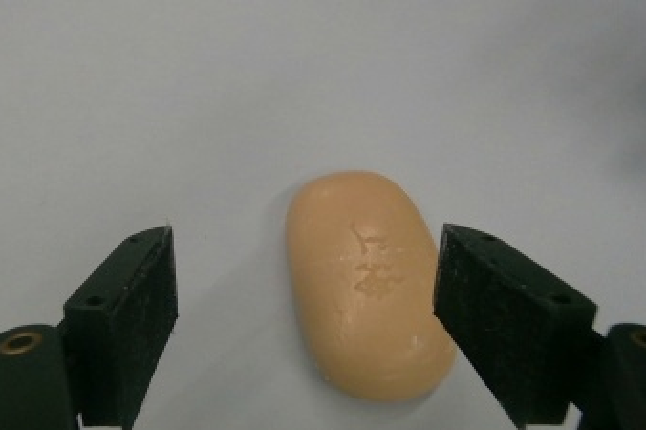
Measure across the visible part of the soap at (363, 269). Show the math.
Physical span ~ 8.9 cm
Edges: (346, 172), (388, 400)
Apparent span = sqrt((388 - 346)**2 + (400 - 172)**2) = 232 px
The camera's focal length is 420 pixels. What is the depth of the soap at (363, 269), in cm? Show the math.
Distance = focal length * physical span / apparent span = 420 * 8.9 / 232 = 16.1 cm
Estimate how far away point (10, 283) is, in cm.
17.9
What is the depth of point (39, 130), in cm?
21.8
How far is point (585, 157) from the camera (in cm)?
20.0
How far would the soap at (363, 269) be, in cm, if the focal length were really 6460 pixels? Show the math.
Distance = focal length * physical span / apparent span = 6460 * 8.9 / 232 = 247.8 cm
